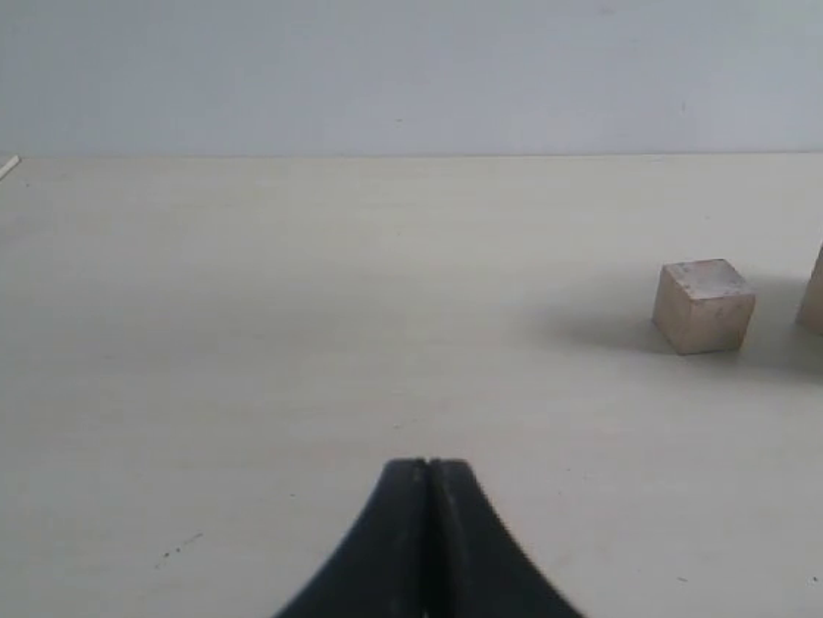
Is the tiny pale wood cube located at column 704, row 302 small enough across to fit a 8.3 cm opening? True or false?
True.

